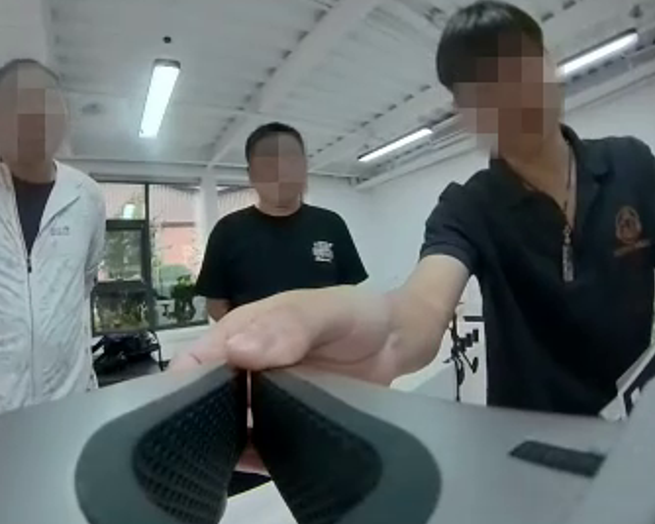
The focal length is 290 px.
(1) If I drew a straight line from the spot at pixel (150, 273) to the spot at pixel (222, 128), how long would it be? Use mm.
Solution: 2078
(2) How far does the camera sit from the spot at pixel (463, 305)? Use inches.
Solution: 163.3
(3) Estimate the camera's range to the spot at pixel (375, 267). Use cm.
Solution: 527.2
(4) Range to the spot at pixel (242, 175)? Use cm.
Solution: 391.2
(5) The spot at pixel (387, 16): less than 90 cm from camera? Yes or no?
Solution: No.
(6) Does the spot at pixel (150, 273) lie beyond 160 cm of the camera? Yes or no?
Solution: Yes.
